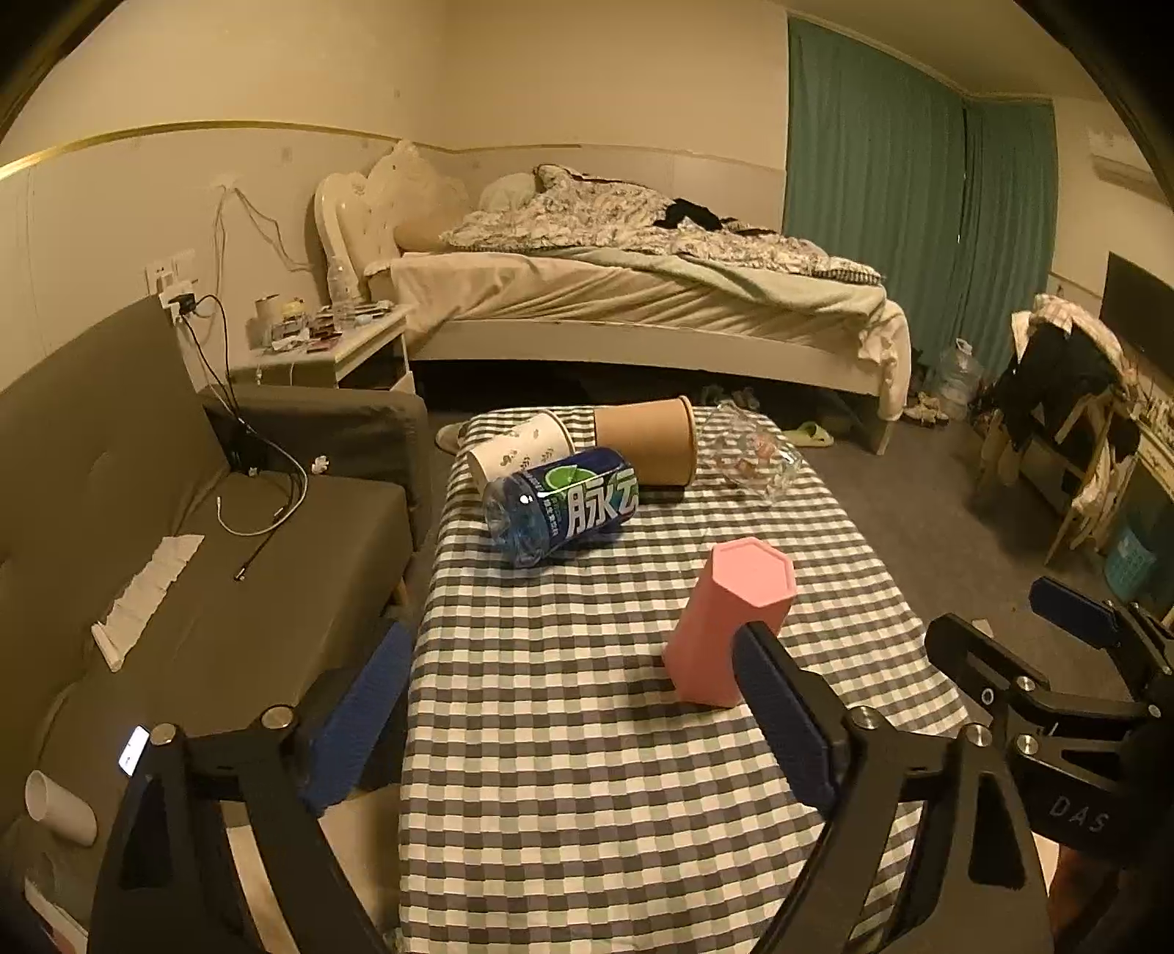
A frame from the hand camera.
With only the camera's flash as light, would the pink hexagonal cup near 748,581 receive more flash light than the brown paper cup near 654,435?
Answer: yes
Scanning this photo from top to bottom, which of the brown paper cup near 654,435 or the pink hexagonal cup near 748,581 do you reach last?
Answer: the pink hexagonal cup
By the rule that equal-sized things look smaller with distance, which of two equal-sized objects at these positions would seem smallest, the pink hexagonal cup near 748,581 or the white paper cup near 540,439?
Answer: the white paper cup
